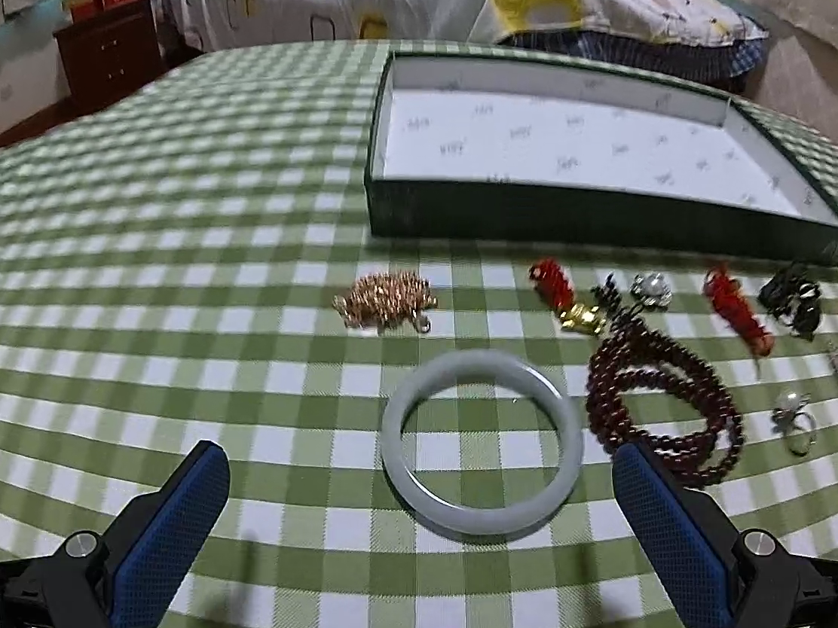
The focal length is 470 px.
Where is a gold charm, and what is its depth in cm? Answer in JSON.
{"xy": [382, 300], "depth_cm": 19.1}
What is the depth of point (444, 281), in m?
0.208
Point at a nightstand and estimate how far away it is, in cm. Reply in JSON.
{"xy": [110, 52], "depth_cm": 141.1}
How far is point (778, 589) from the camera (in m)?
0.050
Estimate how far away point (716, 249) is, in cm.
22.8
